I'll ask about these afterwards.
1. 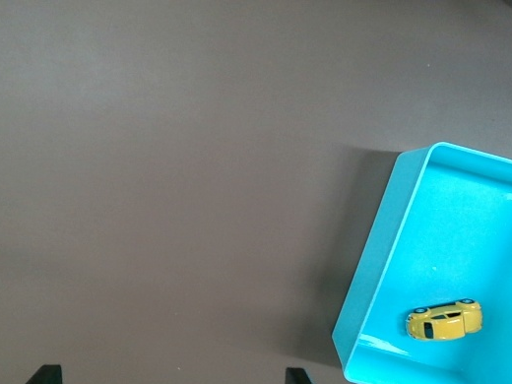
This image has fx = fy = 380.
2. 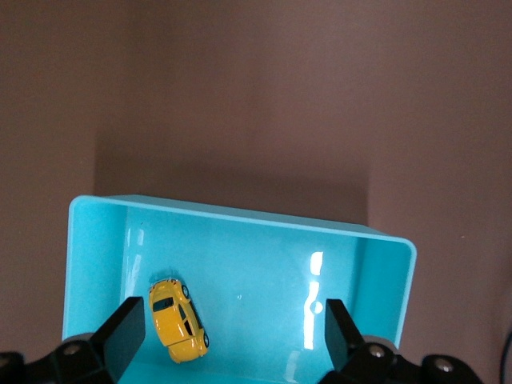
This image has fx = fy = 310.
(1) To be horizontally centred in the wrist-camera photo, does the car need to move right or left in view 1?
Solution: left
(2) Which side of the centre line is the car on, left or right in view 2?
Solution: left
